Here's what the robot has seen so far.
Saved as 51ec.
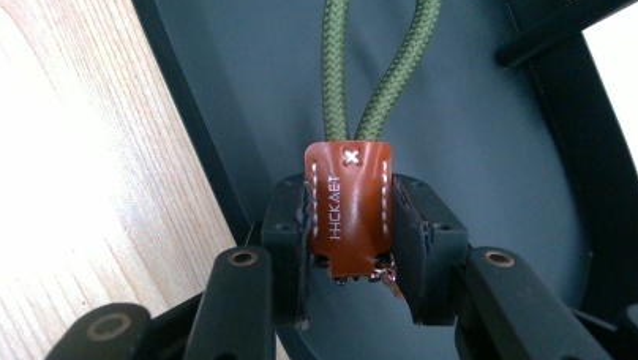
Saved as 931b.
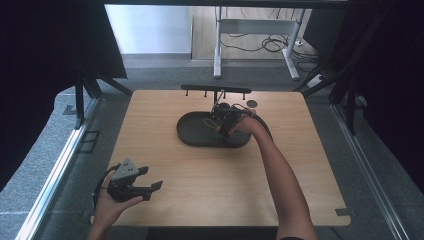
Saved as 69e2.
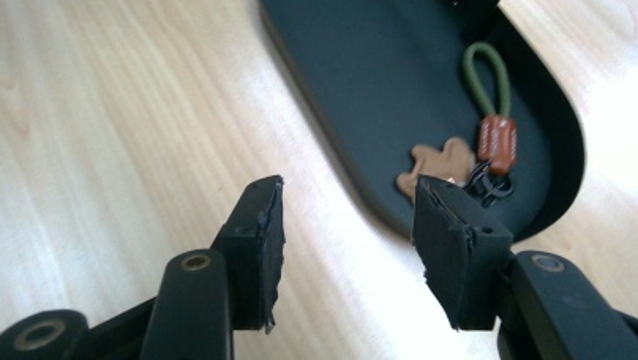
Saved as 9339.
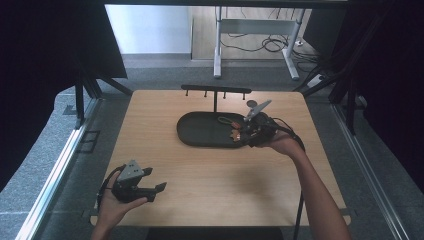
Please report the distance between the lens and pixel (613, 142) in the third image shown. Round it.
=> 25 cm
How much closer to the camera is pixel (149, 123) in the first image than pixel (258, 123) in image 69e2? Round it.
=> 9 cm
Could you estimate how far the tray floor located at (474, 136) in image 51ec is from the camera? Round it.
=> 16 cm
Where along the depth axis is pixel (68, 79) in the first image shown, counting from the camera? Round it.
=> 15 cm
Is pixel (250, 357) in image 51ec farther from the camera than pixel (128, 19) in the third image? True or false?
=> false
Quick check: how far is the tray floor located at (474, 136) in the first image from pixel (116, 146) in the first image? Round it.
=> 16 cm
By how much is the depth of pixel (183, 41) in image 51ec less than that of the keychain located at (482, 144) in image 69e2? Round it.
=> 9 cm
